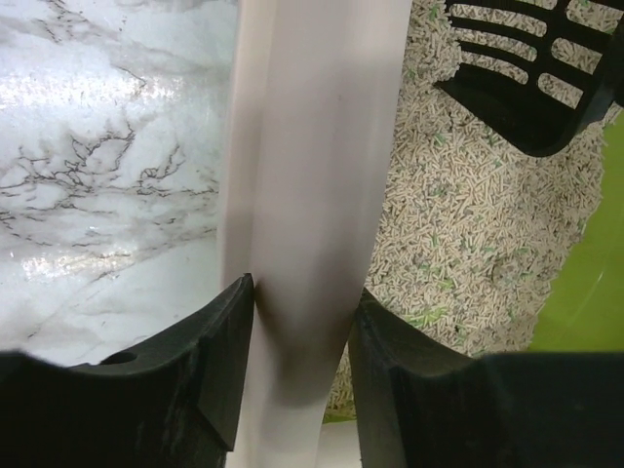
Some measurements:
- How far forward of the tool tip is the litter box at (312, 146), along the tool axis?
- 5 mm
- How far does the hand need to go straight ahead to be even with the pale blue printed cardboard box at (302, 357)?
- Pale blue printed cardboard box not found
